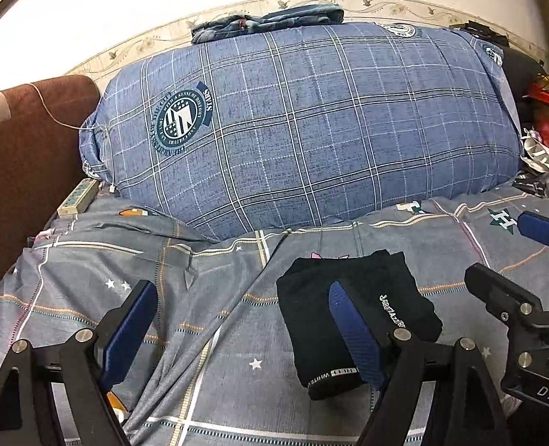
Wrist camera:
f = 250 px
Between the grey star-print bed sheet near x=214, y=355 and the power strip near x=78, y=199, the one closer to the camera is the grey star-print bed sheet.
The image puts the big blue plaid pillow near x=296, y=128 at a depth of 50.6 centimetres.
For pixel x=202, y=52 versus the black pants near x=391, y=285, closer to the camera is the black pants near x=391, y=285.
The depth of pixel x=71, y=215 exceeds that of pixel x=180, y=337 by 9.7 centimetres.
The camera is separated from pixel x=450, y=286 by 32.2 centimetres.
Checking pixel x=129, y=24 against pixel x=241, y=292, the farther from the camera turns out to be pixel x=129, y=24.
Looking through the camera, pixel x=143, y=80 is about 47.5 centimetres away.
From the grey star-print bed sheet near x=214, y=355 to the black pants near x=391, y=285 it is 25.7 centimetres.
